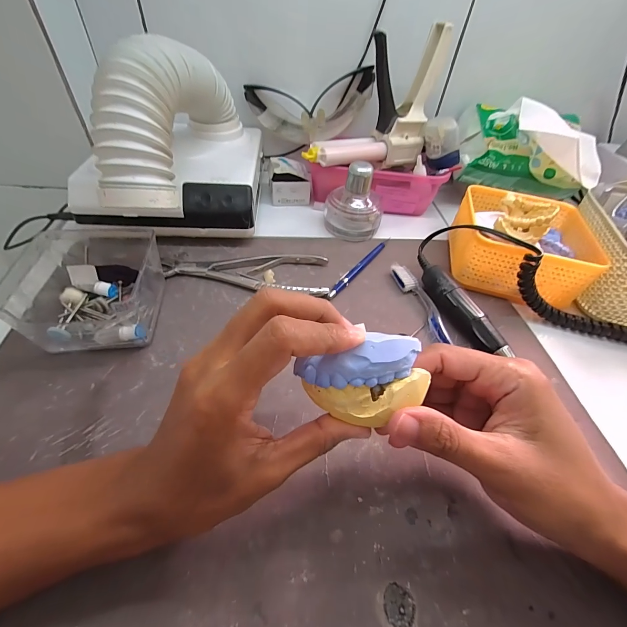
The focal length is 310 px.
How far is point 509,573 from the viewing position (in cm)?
18.7

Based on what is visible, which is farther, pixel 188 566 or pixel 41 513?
pixel 188 566

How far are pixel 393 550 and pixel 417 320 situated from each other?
19.5 centimetres

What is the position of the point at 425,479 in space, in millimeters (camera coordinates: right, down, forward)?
(78, 116, 217)

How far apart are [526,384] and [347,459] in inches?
4.94

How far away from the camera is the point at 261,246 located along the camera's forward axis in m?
0.377

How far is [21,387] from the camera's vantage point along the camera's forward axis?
0.238 metres

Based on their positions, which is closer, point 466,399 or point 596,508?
point 596,508

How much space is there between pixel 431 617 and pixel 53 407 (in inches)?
11.05

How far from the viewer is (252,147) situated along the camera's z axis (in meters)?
0.411

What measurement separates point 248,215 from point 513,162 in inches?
14.08

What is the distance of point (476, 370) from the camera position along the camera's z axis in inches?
6.65

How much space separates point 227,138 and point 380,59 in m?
0.205

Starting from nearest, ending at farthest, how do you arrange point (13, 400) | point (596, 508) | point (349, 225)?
point (596, 508), point (13, 400), point (349, 225)

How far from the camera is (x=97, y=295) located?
0.939 ft

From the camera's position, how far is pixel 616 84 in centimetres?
44.4

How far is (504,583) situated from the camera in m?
0.184

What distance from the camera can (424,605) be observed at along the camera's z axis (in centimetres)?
17.4

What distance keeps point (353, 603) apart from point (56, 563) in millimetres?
151

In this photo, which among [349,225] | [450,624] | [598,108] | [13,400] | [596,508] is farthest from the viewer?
[598,108]

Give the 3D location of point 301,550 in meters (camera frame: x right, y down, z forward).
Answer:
(-0.007, 0.142, 0.186)

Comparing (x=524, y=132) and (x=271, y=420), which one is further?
(x=524, y=132)

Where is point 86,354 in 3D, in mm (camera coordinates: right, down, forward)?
(-191, 35, 262)
